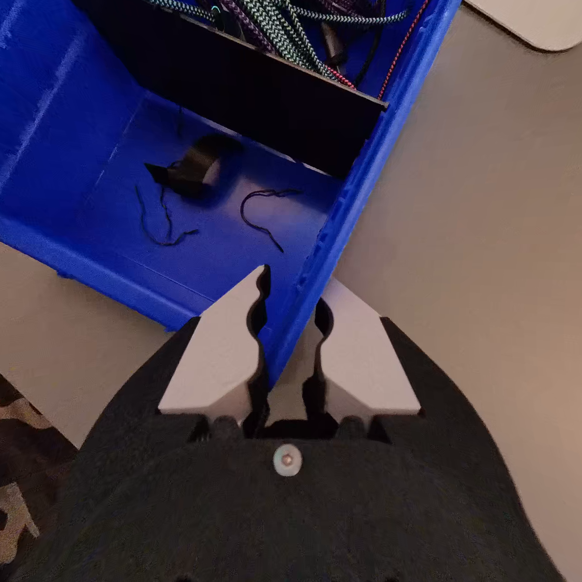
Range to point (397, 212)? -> roughly 0.191 meters
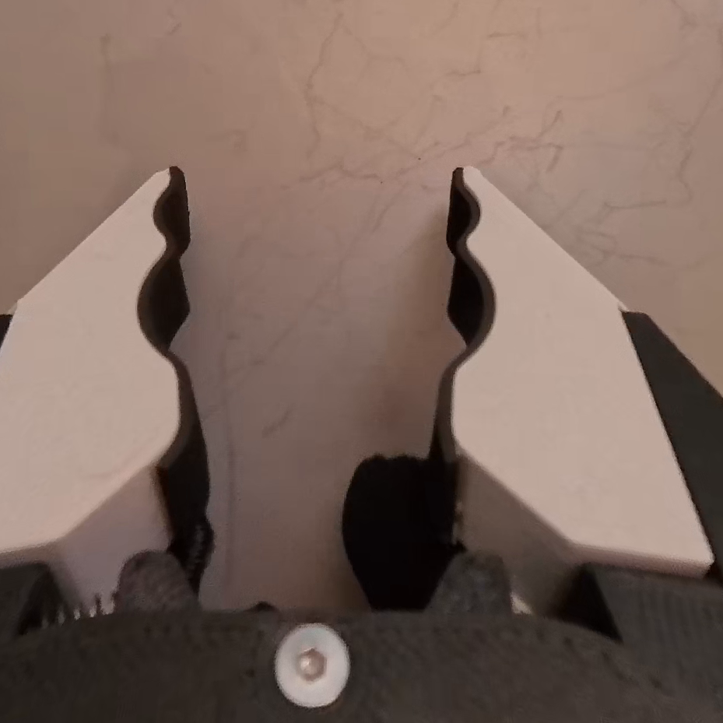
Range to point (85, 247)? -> roughly 0.099 meters
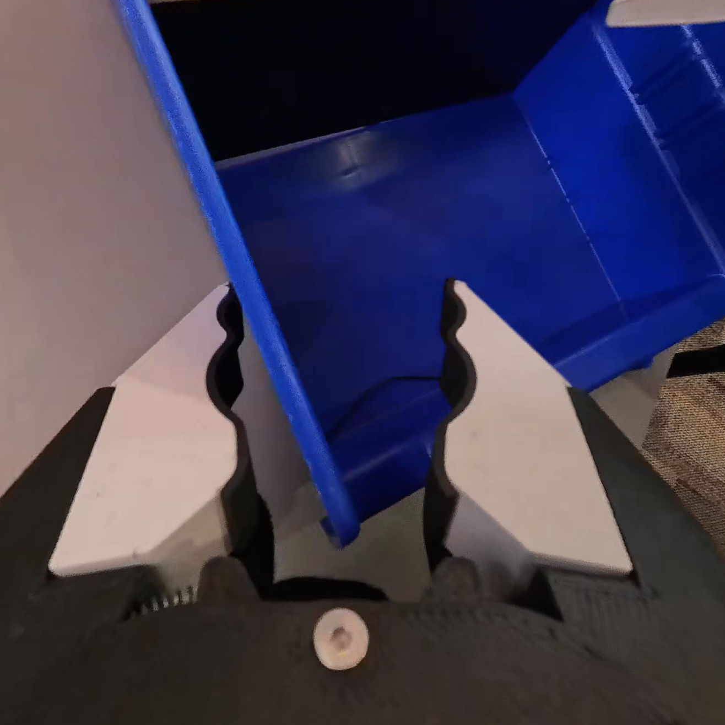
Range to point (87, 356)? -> roughly 0.162 meters
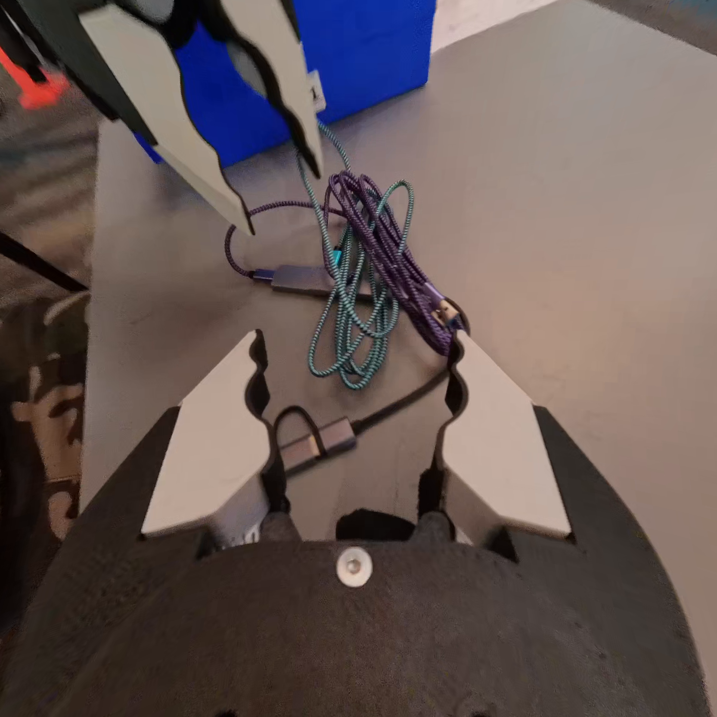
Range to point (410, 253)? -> roughly 0.205 meters
